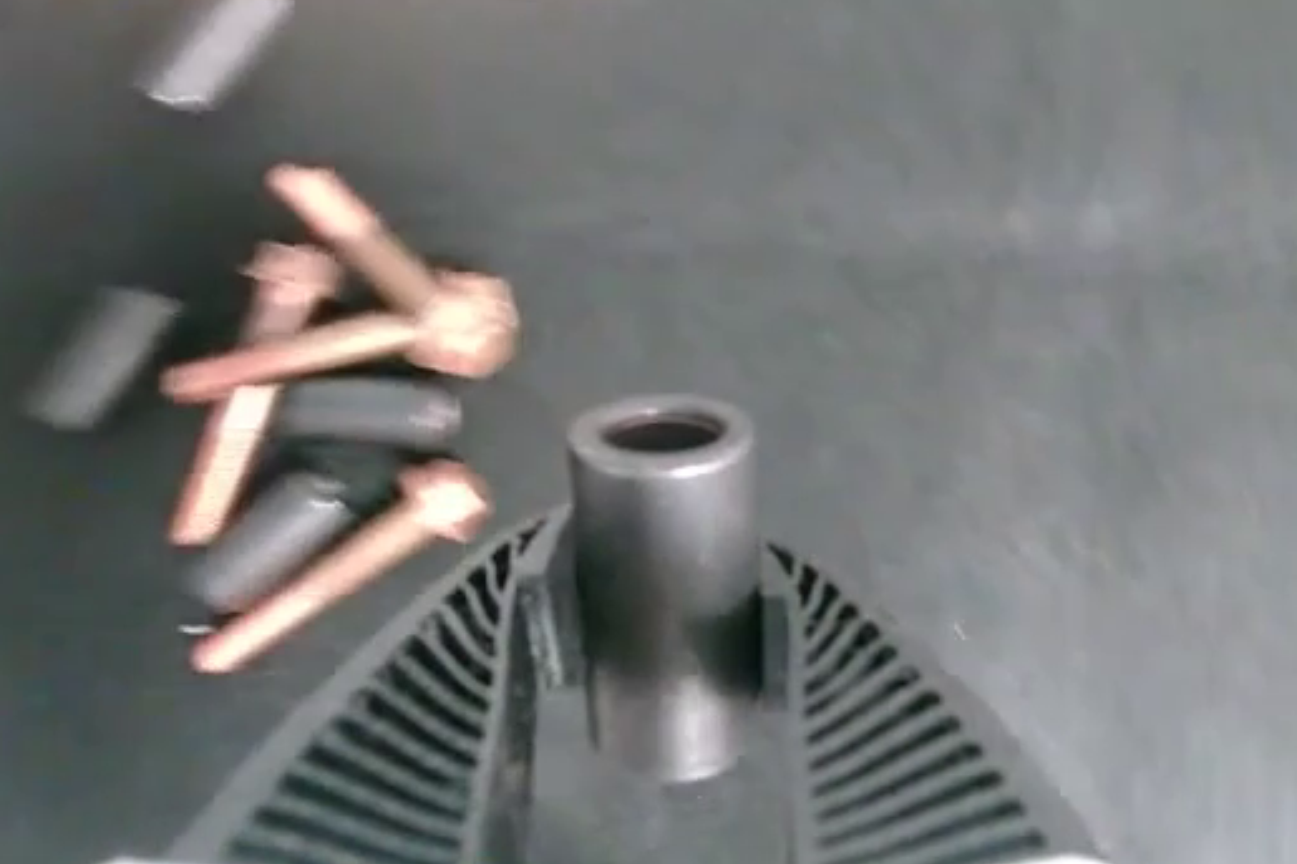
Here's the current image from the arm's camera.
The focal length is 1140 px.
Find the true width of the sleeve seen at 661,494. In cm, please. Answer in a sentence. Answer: The real-world width of the sleeve seen at 661,494 is close to 2.0 cm.
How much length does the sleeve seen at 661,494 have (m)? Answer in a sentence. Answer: The span of the sleeve seen at 661,494 along its longest direction is 0.045 m.
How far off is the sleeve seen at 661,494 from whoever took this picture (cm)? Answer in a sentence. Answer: Looking through the camera, the sleeve seen at 661,494 is about 11.6 cm away.
